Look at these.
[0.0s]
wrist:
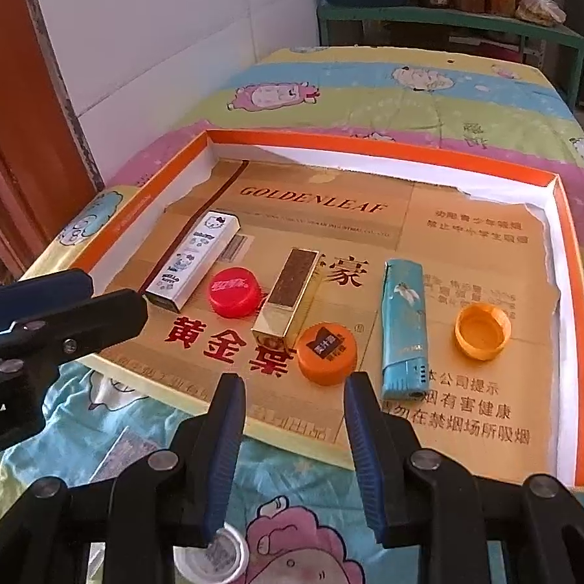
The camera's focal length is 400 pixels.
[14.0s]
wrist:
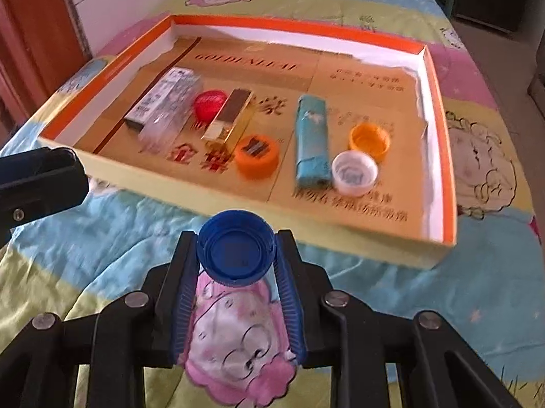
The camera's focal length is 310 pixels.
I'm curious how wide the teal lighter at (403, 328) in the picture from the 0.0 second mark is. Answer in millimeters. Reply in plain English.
The real-world width of the teal lighter at (403, 328) in the picture from the 0.0 second mark is close to 23 millimetres.
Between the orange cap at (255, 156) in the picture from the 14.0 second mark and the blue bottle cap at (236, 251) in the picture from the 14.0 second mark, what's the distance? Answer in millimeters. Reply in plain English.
The 3D distance between the orange cap at (255, 156) in the picture from the 14.0 second mark and the blue bottle cap at (236, 251) in the picture from the 14.0 second mark comes to 99 millimetres.
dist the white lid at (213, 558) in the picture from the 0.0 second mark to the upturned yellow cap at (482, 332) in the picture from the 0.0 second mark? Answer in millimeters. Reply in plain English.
Straight-line distance, the white lid at (213, 558) in the picture from the 0.0 second mark to the upturned yellow cap at (482, 332) in the picture from the 0.0 second mark: 169 millimetres.
